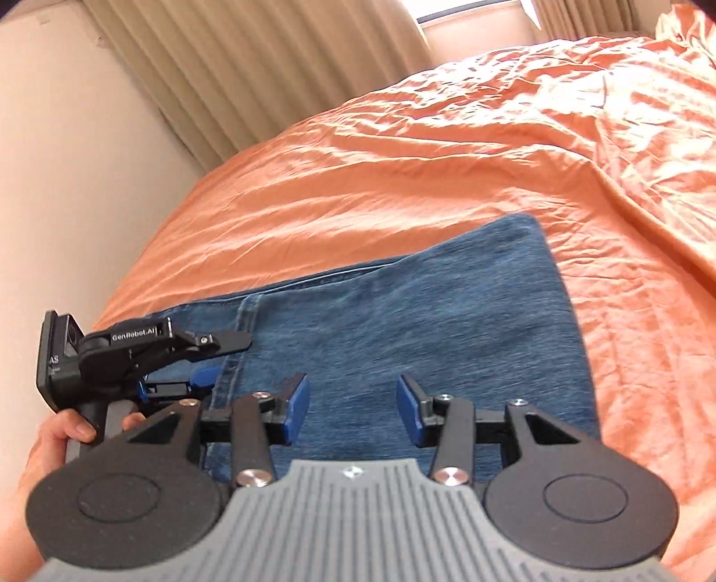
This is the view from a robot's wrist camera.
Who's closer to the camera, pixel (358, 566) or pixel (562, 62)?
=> pixel (358, 566)
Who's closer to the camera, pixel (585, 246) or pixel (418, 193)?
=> pixel (585, 246)
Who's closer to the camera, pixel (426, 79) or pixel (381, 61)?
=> pixel (426, 79)
